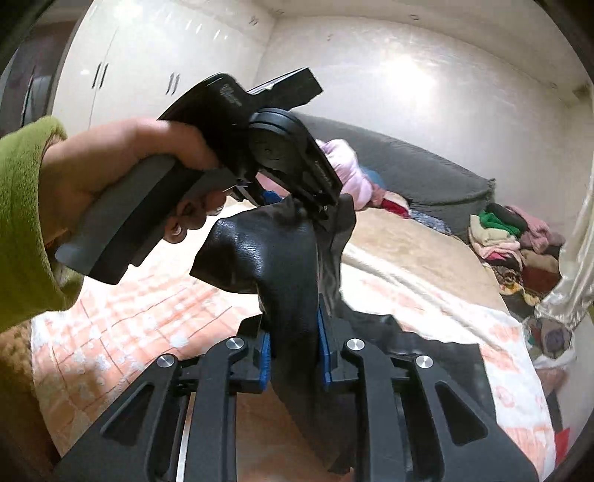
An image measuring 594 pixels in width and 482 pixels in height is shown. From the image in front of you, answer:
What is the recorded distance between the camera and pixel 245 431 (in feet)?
0.559

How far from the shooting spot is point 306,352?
9.3 centimetres

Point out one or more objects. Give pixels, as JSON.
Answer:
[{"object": "green sleeve", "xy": [22, 223]}]

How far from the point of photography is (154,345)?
0.225 meters

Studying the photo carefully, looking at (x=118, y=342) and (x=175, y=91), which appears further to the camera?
(x=175, y=91)

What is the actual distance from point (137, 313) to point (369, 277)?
0.514 meters

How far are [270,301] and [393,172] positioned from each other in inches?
79.13

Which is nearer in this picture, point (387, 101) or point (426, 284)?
point (426, 284)

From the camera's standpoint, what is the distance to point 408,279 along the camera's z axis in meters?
0.599

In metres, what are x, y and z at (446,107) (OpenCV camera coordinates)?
(1.438, -1.308, 1.532)

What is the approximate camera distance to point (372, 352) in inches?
2.75

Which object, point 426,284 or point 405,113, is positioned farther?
point 405,113

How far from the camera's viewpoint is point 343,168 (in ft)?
3.437

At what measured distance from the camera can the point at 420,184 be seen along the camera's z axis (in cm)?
169.2

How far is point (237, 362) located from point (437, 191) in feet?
6.683

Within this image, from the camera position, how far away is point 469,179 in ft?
4.881

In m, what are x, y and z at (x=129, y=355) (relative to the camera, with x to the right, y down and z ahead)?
(-0.199, 0.134, 0.195)

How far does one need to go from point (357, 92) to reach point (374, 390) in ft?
8.284
